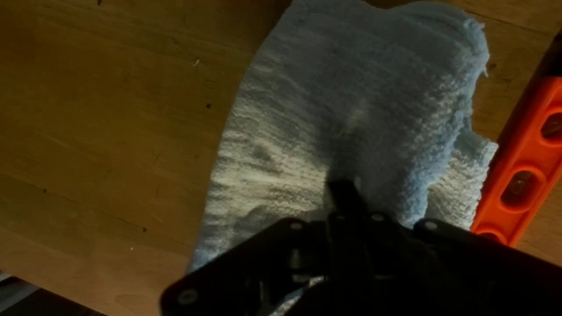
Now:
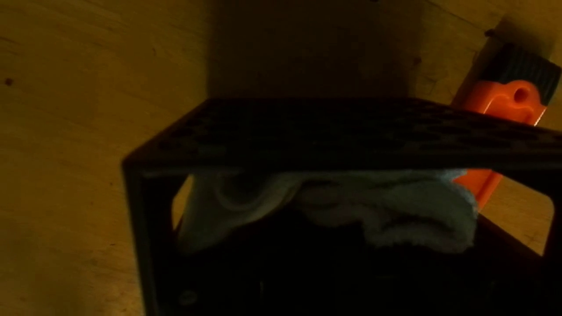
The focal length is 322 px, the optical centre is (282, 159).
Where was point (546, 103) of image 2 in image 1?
out of view
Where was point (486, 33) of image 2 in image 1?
[555, 38]
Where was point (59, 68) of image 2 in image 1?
[239, 94]
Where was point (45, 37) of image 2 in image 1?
[232, 76]
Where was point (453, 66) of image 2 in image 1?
[525, 67]
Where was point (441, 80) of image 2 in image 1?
[514, 79]
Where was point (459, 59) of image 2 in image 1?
[530, 61]
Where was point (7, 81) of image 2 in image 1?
[210, 104]
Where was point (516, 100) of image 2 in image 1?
out of view
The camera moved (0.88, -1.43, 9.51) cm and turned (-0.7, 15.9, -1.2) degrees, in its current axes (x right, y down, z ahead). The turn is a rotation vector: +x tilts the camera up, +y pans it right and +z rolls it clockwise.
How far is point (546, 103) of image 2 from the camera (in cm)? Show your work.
In image 1: out of view, so can't triangulate
Depth ≈ 20.0 cm
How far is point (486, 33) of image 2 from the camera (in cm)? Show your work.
In image 1: (555, 38)
Lens distortion: small
With the camera's turn undone = (555, 38) rotated by (0.7, -15.9, 1.2) degrees = (431, 58)
Parallax in x = 431 - 486 = -55 px
Pixels from centre = 431 - 282 = 149 px
Depth = (focal length · move right - pixels from centre · move ahead) / parallax = (322 · 0.88 - 149 · 9.51) / (-55) = (283.36 - 1416.99) / (-55) = -1133.63 / (-55) = 20.6 cm
